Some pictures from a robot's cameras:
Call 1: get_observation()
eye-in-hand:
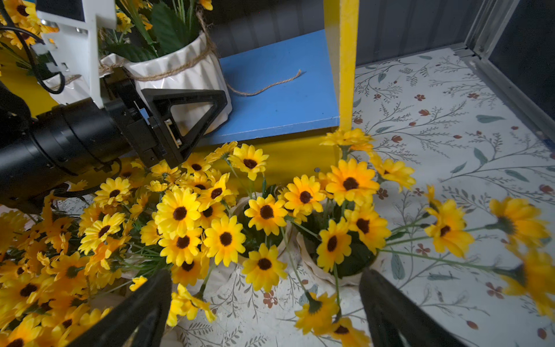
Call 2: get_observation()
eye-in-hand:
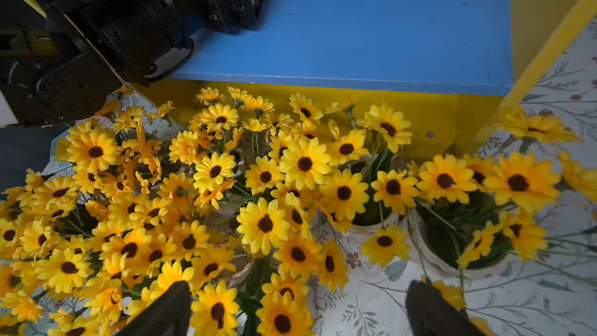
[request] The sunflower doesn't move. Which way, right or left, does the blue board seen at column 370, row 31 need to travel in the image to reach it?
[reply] right
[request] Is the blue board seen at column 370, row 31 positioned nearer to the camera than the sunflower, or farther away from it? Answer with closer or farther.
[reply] farther
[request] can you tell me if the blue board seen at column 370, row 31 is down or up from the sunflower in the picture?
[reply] up
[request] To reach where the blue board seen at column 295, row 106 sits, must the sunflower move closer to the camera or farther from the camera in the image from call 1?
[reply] farther
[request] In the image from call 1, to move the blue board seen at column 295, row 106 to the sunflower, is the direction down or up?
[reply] down
